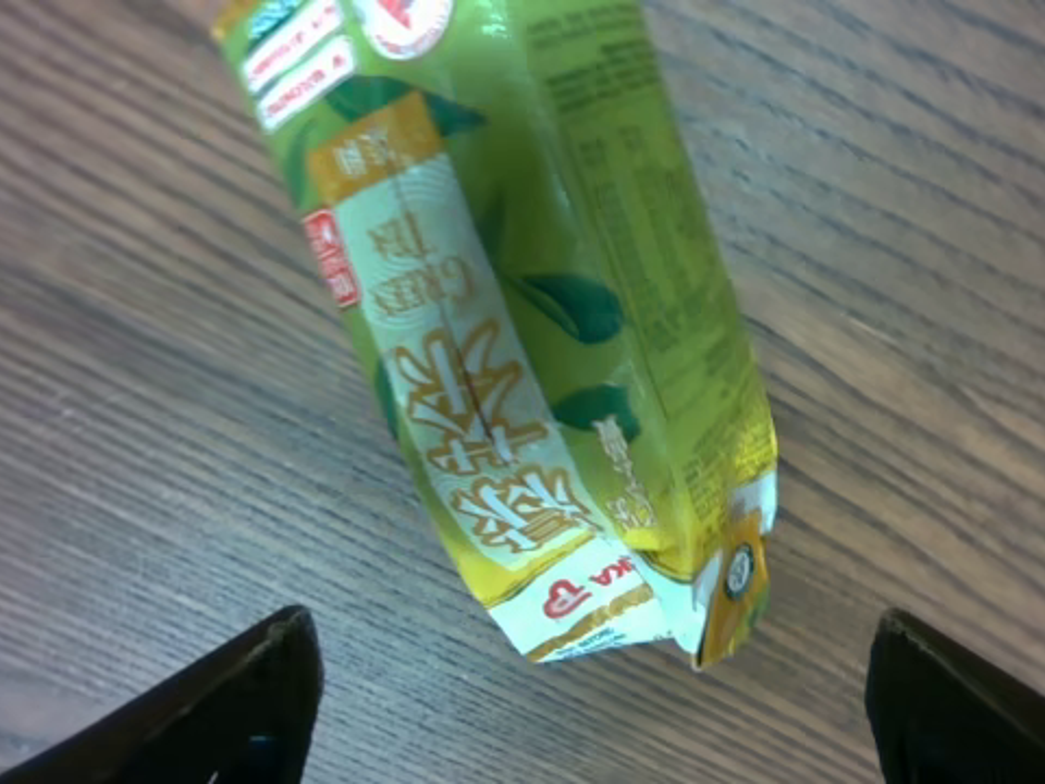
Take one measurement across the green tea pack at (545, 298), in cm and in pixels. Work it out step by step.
Real span ≈ 5.8 cm
Opposite edges: (370, 378), (709, 225)
Apparent span = √((709 − 370)² + (378 − 225)²) = 372 px
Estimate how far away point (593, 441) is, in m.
0.101
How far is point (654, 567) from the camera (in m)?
0.108
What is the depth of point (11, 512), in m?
0.156
